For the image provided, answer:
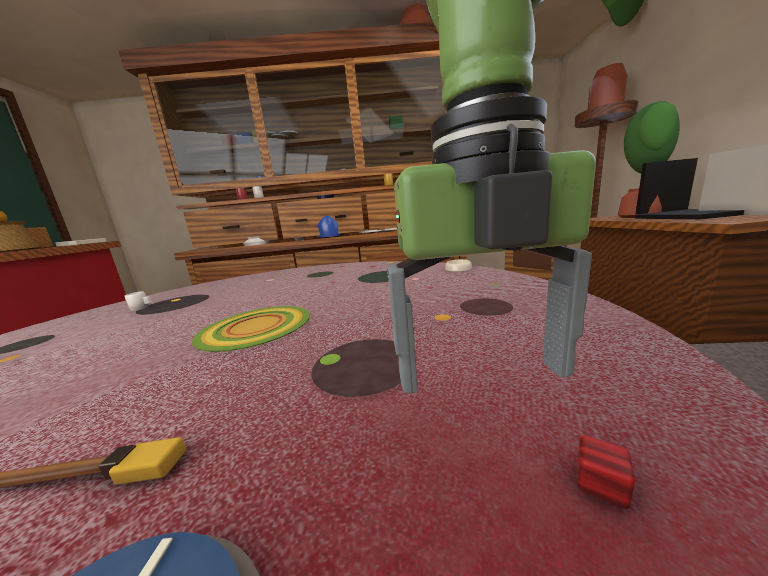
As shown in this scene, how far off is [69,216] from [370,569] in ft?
15.222

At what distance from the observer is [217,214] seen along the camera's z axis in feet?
8.011

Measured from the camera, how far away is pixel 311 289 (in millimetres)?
1462

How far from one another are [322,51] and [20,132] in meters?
3.176

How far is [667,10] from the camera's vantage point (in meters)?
2.127

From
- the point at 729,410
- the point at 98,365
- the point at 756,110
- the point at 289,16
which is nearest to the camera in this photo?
the point at 729,410

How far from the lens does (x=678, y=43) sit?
207.7 cm

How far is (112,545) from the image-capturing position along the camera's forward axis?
32.9 centimetres

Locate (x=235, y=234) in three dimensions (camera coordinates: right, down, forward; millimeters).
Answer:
(-1373, -495, 2494)

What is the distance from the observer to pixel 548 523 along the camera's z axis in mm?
308

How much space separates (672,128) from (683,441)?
2008 mm

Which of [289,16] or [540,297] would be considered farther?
[289,16]

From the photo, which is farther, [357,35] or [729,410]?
[357,35]

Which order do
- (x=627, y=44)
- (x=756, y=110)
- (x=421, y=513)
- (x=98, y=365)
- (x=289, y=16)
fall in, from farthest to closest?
(x=627, y=44)
(x=289, y=16)
(x=756, y=110)
(x=98, y=365)
(x=421, y=513)

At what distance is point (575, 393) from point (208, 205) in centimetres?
286.6

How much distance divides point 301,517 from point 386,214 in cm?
236.8

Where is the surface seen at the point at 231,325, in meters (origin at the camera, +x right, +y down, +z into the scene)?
(-0.576, 0.142, 1.019)

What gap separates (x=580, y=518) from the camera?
310 millimetres

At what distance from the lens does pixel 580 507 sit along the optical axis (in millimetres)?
321

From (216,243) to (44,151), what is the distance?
2.350 meters

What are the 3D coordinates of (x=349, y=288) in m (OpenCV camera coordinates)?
(-0.180, 0.003, 1.406)

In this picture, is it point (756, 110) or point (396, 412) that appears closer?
point (396, 412)

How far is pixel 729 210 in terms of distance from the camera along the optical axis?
54.86 inches
